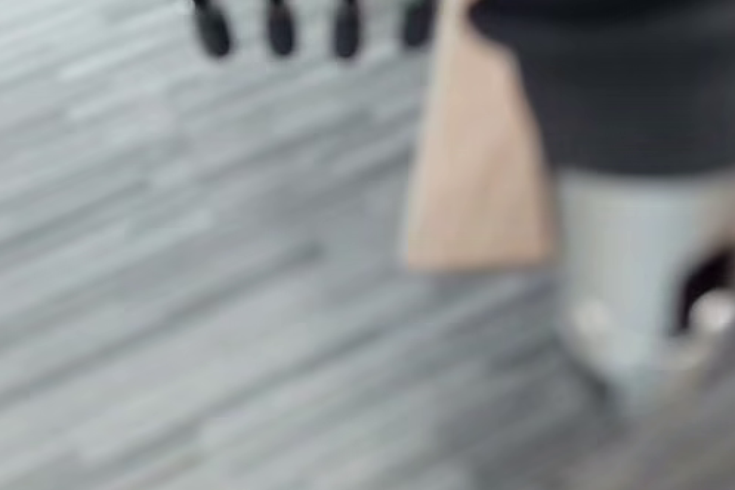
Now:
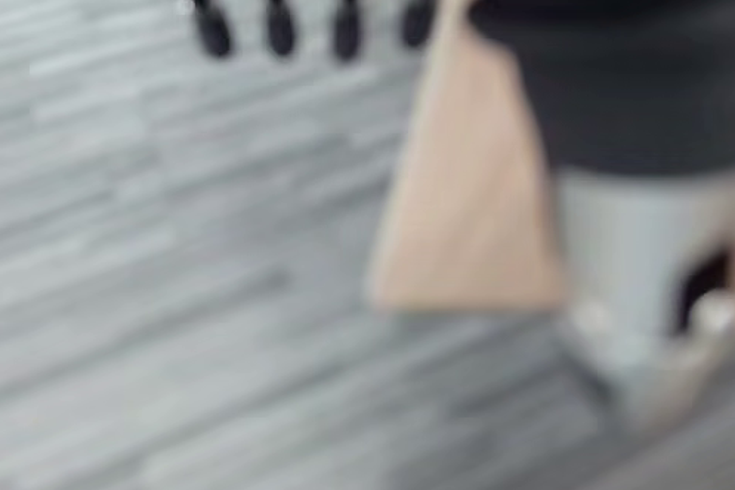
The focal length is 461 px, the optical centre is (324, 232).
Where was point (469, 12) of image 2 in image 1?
on the gripper
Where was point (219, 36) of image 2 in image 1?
on the gripper
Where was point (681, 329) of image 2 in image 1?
on the gripper
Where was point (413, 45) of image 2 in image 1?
on the gripper
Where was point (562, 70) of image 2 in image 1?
on the gripper
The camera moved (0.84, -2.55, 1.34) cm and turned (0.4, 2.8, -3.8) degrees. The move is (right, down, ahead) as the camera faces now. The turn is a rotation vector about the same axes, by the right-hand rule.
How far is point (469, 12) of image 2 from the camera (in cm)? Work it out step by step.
Same point in image 1: it moves with the camera, so can't triangulate
Depth by eye ≈ 8.2 cm
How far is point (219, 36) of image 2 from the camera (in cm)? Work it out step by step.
Same point in image 1: it moves with the camera, so can't triangulate
Depth by eye ≈ 12.9 cm
